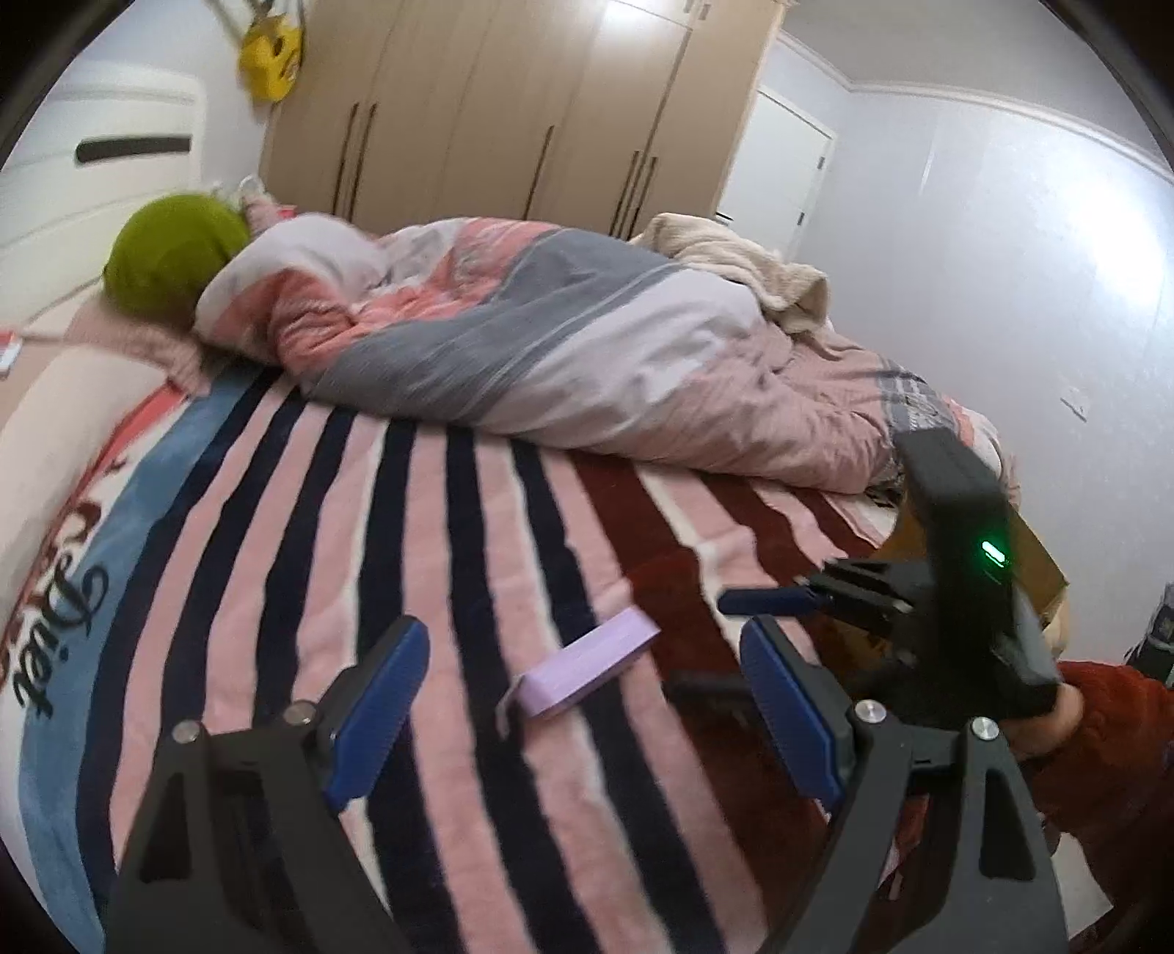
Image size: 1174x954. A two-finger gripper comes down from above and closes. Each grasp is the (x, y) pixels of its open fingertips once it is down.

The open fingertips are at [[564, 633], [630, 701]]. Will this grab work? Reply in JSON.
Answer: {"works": true}

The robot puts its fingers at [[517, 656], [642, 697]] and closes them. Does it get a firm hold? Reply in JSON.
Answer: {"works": true}

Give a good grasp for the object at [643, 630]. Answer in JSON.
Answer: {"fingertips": [[566, 632], [610, 716]]}

